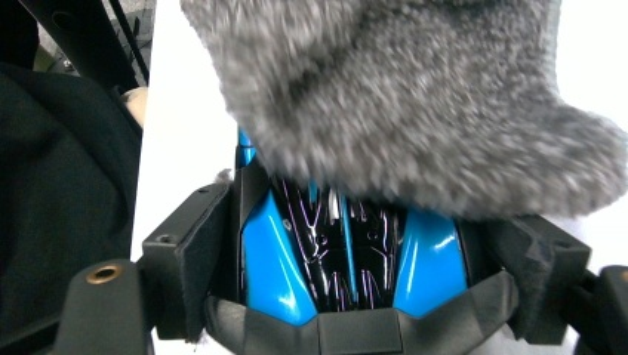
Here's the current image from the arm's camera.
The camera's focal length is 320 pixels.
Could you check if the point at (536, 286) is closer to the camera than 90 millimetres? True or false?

true

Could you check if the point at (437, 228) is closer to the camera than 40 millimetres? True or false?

false

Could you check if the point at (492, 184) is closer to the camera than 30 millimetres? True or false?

false

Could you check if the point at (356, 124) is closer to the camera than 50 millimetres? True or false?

false

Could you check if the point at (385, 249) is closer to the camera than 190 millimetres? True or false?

true

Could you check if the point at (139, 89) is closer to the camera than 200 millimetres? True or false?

false

